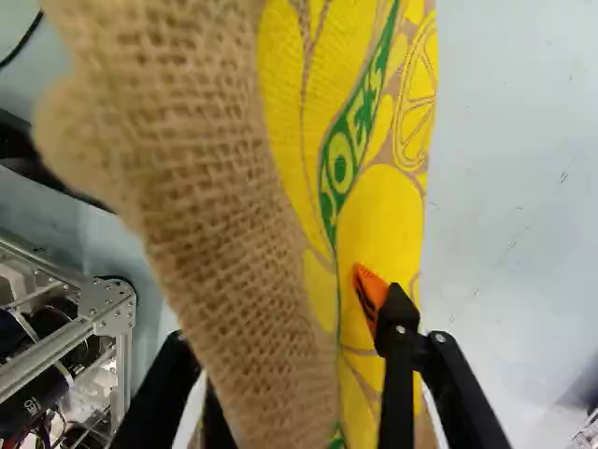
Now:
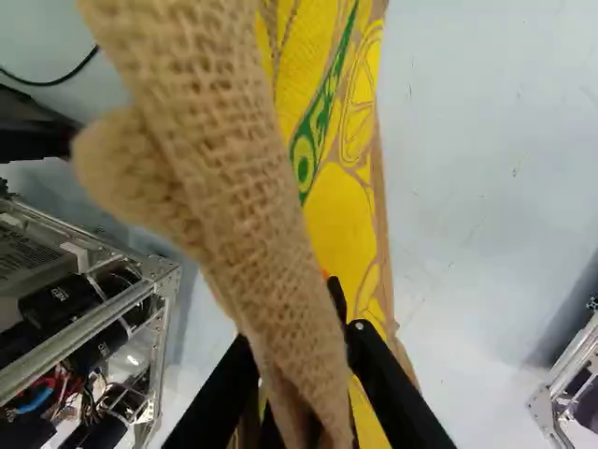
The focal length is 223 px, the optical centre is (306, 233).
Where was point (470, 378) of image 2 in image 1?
hidden
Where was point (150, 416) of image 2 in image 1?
out of view
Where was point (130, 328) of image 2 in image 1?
[72, 374]
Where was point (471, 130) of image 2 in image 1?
[510, 121]
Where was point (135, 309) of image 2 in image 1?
[77, 349]
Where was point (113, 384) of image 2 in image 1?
[73, 423]
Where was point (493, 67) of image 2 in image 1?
[540, 38]
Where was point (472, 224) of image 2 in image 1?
[506, 242]
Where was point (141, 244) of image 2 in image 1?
[98, 264]
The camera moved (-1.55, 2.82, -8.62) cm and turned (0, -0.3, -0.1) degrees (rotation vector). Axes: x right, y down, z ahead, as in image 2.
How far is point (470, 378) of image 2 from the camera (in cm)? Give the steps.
In image 1: hidden, so can't triangulate
Estimated depth ≈ 47.6 cm
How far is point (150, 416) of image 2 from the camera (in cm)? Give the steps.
In image 1: out of view, so can't triangulate
Estimated depth ≈ 53.2 cm
